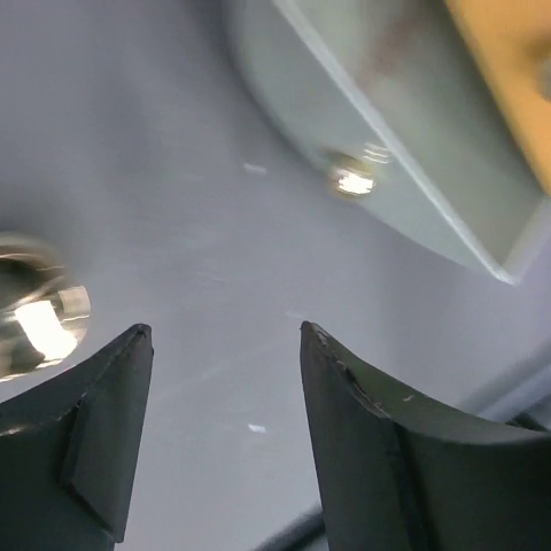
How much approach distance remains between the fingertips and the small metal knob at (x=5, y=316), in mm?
45 mm.

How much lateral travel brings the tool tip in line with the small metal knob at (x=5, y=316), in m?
0.109 m to the left.

